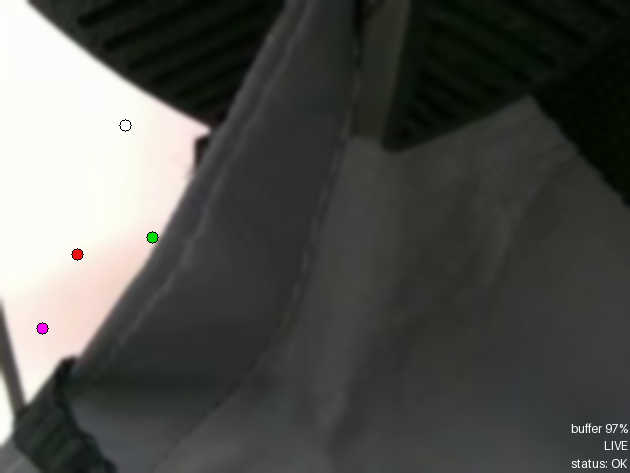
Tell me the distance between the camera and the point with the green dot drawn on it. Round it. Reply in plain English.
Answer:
In this image, the depth of the point with the green dot drawn on it is roughly 18 inches.
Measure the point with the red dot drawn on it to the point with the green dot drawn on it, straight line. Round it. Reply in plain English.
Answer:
distance from the point with the red dot drawn on it to the point with the green dot drawn on it is roughly 3 inches
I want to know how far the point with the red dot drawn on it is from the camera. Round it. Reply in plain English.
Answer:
Measured from the camera, the point with the red dot drawn on it is 20 inches away.
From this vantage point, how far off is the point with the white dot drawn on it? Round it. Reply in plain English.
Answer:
The camera is separated from the point with the white dot drawn on it by 18 inches.
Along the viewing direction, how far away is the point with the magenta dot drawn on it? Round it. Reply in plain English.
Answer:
The photo places the point with the magenta dot drawn on it at a depth of 21 inches.
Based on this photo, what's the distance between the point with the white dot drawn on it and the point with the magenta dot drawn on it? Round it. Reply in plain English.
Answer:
The straight-line distance between the point with the white dot drawn on it and the point with the magenta dot drawn on it is 7 inches.
